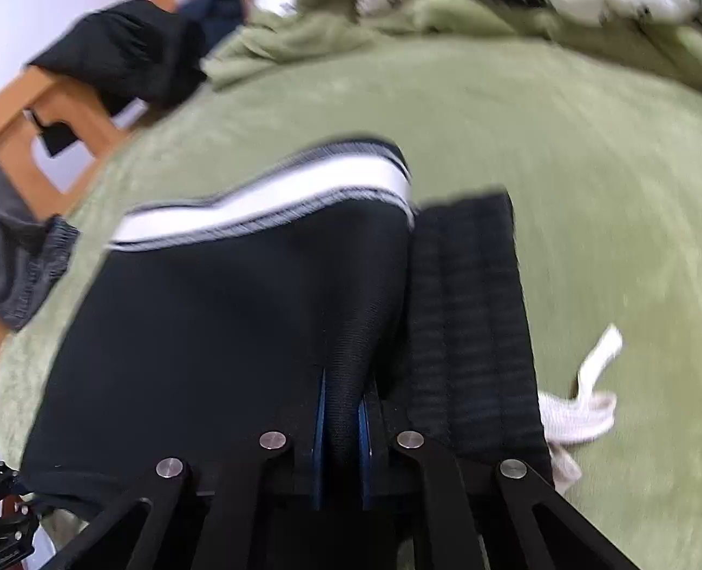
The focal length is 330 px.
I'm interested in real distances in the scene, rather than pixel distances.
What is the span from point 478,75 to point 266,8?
1.697 ft

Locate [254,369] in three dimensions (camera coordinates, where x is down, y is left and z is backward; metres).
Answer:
(0.040, 0.046, -0.150)

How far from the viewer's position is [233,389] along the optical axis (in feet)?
0.48

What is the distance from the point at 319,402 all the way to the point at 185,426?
8.9 centimetres

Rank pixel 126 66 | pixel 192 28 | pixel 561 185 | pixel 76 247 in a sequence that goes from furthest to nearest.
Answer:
pixel 192 28, pixel 126 66, pixel 76 247, pixel 561 185

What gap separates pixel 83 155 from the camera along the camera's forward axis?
1.927 ft

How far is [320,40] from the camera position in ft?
1.70

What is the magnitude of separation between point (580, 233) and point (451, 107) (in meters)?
0.20

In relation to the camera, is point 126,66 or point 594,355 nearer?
point 594,355

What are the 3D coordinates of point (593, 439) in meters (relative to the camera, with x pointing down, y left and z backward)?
(0.071, -0.114, -0.113)

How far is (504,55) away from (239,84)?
1.805ft

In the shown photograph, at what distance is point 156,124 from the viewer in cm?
68.2

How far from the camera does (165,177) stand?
1.413 feet

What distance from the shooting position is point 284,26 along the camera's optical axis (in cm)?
51.7

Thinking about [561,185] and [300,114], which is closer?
[561,185]

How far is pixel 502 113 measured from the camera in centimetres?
27.6

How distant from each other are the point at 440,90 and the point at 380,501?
39.9 centimetres

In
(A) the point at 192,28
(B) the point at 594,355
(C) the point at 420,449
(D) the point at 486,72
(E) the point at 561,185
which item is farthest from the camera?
(A) the point at 192,28

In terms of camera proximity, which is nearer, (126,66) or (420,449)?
(420,449)

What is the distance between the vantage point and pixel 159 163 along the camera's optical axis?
0.48 metres

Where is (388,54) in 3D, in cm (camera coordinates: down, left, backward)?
(-38.6, -6.5, -46.0)

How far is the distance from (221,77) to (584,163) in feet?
2.42

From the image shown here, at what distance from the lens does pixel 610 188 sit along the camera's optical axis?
19.0cm
